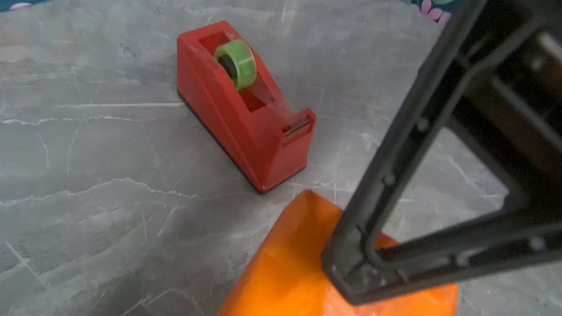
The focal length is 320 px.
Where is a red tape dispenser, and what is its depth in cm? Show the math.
Pixel: (227, 87)
Edges: (187, 32), (300, 170)
Span in the image = √((300 - 187)² + (170 - 32)²) = 178 px
Real span ≈ 16.4 cm
Distance from the camera = focal length × real span / span in the image = 320 × 16.4 / 178 = 29.5 cm
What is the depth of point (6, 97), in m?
0.324
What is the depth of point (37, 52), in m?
0.365
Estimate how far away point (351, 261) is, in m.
0.090
